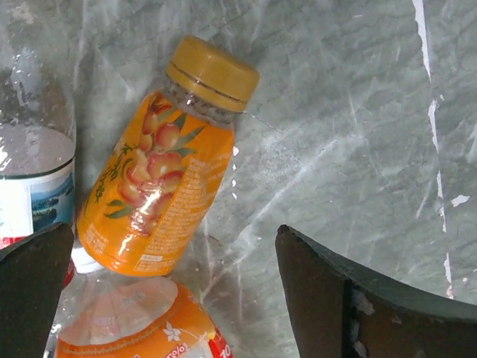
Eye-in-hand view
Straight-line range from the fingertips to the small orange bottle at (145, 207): 1.8 cm.
